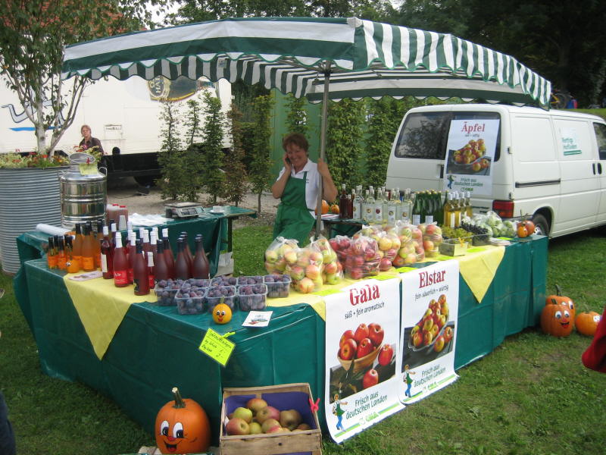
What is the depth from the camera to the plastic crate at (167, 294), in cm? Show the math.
Opposite edges: (155, 286), (181, 286)
Physical size across the view ≈ 14.6 cm
Apparent size = 181 − 155 = 26 px
Focal length ≈ 520 px
Depth = focal length × physical size ÷ apparent size = 520 × 14.6 ÷ 26 = 292.0 cm
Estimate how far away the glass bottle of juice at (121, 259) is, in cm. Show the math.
Opposite edges: (118, 231), (121, 287)
Physical size across the view ≈ 33.9 cm
Apparent size = √((121 − 118)² + (287 − 231)²) = 56 px
Depth = focal length × physical size ÷ apparent size = 520 × 33.9 ÷ 56 = 314.8 cm
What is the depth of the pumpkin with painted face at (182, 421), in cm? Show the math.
Opposite edges: (176, 387), (176, 454)
Physical size across the view ≈ 32.7 cm
Apparent size = 454 − 387 = 67 px
Depth = focal length × physical size ÷ apparent size = 520 × 32.7 ÷ 67 = 253.8 cm
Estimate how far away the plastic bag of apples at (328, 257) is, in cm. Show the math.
Opposite edges: (321, 237), (336, 283)
Physical size across the view ≈ 30.4 cm
Apparent size = √((336 − 321)² + (283 − 237)²) = 48 px
Depth = focal length × physical size ÷ apparent size = 520 × 30.4 ÷ 48 = 329.3 cm
